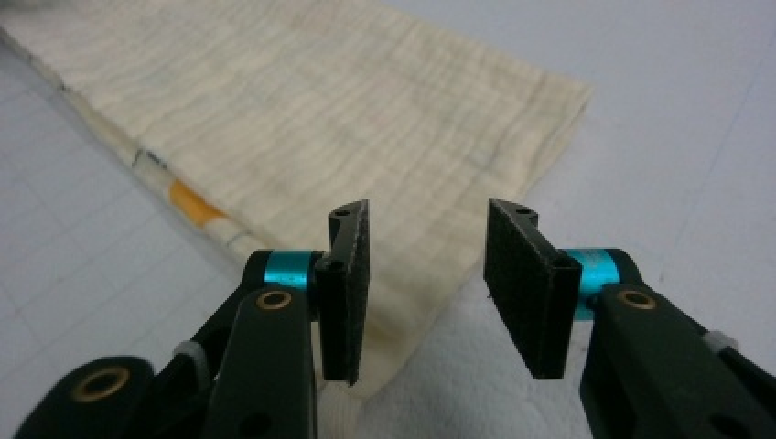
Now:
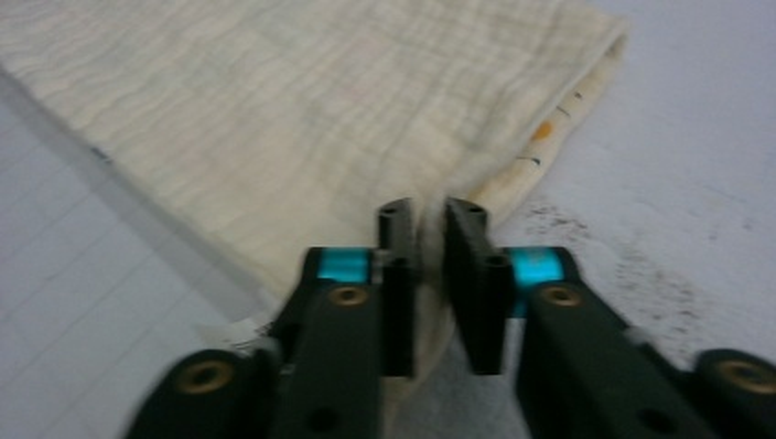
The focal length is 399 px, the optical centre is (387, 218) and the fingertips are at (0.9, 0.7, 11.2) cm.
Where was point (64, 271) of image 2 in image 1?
[76, 274]
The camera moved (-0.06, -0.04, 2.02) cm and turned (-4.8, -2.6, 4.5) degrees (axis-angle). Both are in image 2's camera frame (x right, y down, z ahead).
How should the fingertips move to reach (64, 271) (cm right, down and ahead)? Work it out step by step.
Match in image 1: (76, 274)
Lens distortion: small
Corrected for the turn = (76, 274) rotated by (4.8, 2.6, -4.5) degrees = (111, 261)
Disparity in x = 111 - 64 = 47 px
Pixels from centre = 111 - 387 = -276 px
Depth = (focal length * move right - pixels from centre * move ahead) / disparity = (399 * (-0.06) - (-276) * 2.02) / 47 = (-23.94 - (-557.52)) / 47 = 533.58 / 47 = 11.4 cm
Right of the camera = (x - centre x) * depth / focal length = (64 - 387) * 11.4 / 399 = -9.2 cm
Down from the camera = (y - centre y) * depth / focal length = (271 - 218) * 11.4 / 399 = 1.5 cm
Offset = (right, down, depth) - fingertips = (-9.2, 1.5, 11.4) - (0.9, 0.7, 11.2) = (-10.1, 0.8, 0.2) cm
Between the fingers? no
